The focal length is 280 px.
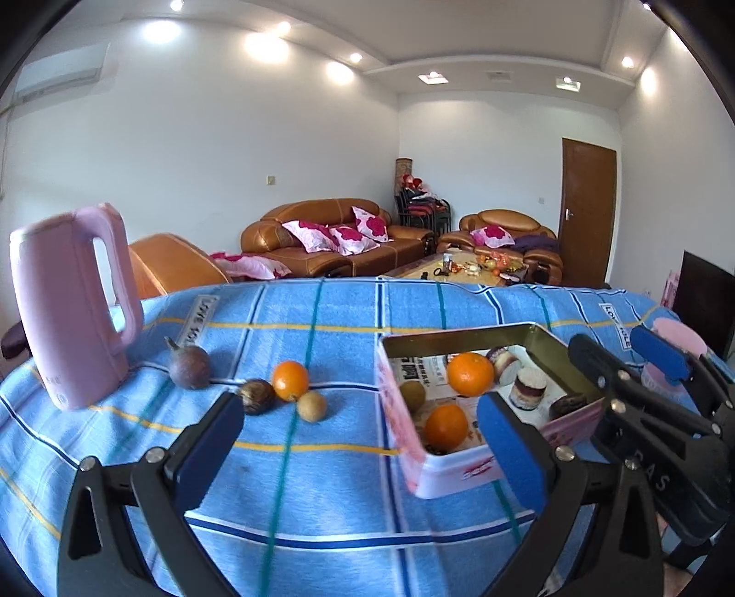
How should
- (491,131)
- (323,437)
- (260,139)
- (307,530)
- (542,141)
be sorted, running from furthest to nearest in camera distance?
(491,131), (542,141), (260,139), (323,437), (307,530)

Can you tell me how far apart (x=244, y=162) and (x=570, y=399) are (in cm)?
268.5

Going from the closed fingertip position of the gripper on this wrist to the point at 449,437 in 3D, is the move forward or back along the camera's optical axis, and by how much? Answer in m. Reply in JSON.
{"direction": "forward", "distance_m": 0.051}

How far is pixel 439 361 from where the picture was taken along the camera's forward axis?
29.3cm

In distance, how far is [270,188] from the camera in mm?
2419

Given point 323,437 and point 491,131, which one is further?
point 491,131

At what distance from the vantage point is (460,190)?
12.284 ft

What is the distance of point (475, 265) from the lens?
1.844 metres

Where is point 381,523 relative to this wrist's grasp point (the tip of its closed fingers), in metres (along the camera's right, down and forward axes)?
(0.014, 0.094, 0.007)

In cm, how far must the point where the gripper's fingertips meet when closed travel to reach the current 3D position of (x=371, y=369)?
16.6

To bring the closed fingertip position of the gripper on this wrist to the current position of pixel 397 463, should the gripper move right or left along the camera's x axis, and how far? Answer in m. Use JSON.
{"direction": "right", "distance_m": 0.028}

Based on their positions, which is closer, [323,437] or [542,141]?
[323,437]

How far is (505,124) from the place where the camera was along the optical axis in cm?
299.4

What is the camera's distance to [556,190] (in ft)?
9.668

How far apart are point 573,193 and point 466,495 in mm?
4331

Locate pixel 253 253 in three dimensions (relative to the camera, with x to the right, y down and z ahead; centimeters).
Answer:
(-90.4, -51.7, 224.4)

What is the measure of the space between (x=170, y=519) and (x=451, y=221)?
4.463 metres

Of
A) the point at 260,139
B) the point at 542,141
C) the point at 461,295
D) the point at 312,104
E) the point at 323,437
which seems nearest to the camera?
the point at 323,437

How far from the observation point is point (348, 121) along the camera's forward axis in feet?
9.770

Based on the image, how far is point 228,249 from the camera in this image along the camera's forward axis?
2.237 m

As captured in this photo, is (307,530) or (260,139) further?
(260,139)

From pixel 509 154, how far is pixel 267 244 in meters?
3.528

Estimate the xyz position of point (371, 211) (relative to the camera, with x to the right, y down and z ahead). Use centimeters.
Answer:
(15.5, -127.3, 333.8)

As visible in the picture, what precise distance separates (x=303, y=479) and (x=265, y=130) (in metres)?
2.857

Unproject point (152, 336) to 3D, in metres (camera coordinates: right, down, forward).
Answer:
(-0.278, 0.030, 0.303)

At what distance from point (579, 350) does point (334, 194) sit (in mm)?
3365

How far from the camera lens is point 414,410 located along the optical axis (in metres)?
0.235
